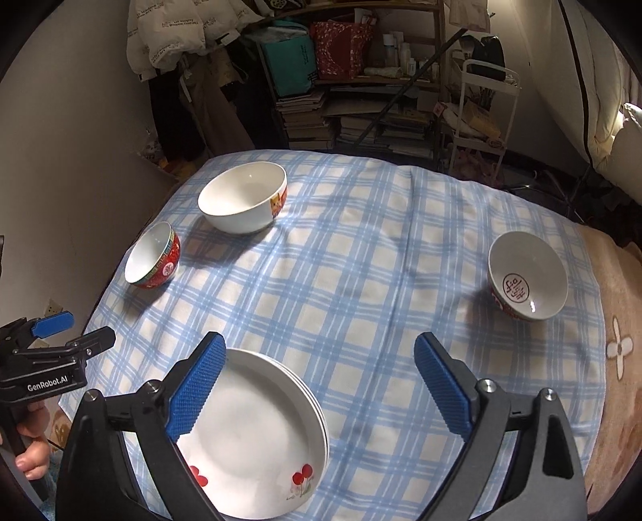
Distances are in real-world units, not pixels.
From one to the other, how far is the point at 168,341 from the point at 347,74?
0.979m

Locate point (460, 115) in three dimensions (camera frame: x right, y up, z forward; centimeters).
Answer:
(43.4, 46.8, 57.1)

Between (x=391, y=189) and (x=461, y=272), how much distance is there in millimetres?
168

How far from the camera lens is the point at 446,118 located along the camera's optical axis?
654 millimetres

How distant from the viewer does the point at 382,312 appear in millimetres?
261

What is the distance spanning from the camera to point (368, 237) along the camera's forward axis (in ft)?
1.047

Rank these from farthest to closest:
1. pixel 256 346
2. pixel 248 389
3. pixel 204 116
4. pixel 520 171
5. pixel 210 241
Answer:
pixel 520 171 > pixel 204 116 > pixel 210 241 > pixel 256 346 > pixel 248 389

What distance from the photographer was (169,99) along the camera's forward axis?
0.699m

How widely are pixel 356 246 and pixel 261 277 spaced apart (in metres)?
0.127

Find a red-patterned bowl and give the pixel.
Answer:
(152, 256)

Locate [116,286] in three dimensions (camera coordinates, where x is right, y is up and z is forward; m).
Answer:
(-0.412, -0.041, 0.375)

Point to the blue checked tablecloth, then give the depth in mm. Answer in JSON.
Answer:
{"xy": [361, 280], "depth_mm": 288}

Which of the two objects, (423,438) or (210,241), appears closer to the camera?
(423,438)

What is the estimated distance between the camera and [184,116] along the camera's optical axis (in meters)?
0.791

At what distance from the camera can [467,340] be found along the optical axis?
22.5 cm

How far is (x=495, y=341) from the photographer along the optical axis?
0.707 feet

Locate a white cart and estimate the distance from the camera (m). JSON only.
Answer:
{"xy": [485, 116], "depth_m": 0.579}

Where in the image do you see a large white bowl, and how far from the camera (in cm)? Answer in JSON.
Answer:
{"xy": [242, 198], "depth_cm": 38.9}

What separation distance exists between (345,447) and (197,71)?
1196 millimetres

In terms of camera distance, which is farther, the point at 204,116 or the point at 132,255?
the point at 204,116

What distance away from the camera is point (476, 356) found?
21.4 centimetres
